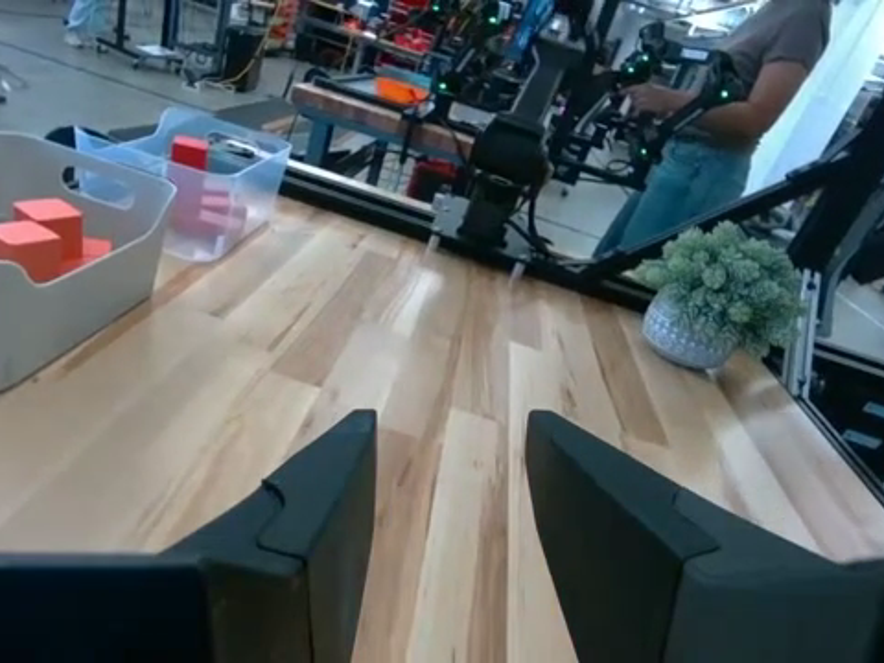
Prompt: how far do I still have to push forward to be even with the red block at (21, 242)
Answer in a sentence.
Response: In the gripper's forward direction, the gap from the tips to the red block at (21, 242) measures 9.0 in.

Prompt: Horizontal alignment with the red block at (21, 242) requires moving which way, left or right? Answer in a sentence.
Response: The red block at (21, 242) is positioned to the gripper's left.

